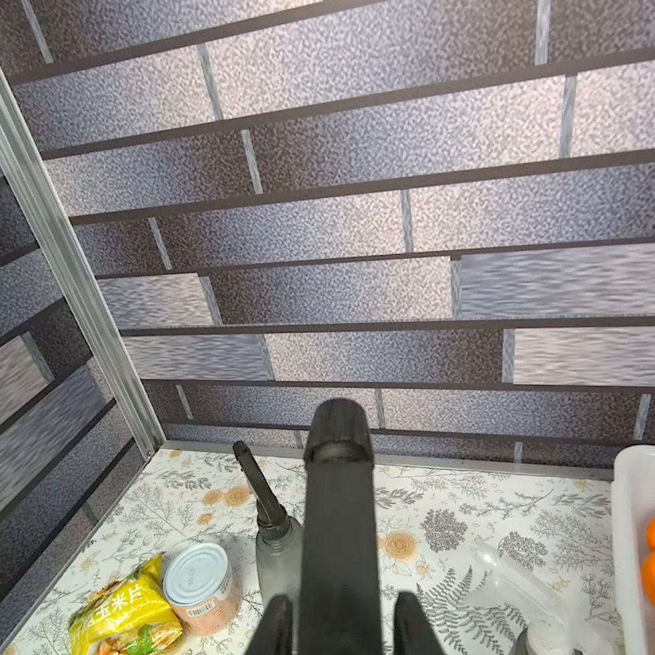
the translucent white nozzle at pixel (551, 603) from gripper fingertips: 10.1 inches.
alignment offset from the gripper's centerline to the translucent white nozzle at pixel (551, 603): 5.3 inches to the right / 6.8 inches down.
